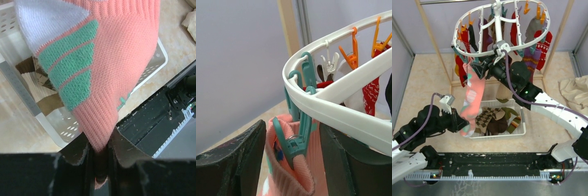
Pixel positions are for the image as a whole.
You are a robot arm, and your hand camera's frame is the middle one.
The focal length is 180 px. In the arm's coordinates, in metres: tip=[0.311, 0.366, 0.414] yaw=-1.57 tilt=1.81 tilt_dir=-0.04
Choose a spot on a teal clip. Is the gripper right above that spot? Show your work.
Teal clip: pixel (305, 122)
Spot straight below the gripper: (295, 131)
Gap right in the picture ~ 0.009 m
Gap up in the picture ~ 0.003 m
Picture right, in the arm's axes = (cos(yaw), sin(yaw)) = (cos(-1.57), sin(-1.57)) = (0.001, -1.000)
Picture up, in the arm's axes = (-sin(yaw), cos(yaw)) = (1.000, 0.001)
Move = gap right * picture right + gap up * picture up = 0.009 * (0.001, -1.000) + 0.003 * (1.000, 0.001) = (0.003, -0.009) m
Target = tip + move = (0.311, 0.366) + (0.003, -0.009) = (0.314, 0.357) m
Length of the move = sqrt(0.003**2 + (-0.009)**2) = 0.009 m
Lined up (within 0.02 m)? 0.009 < 0.02, so yes
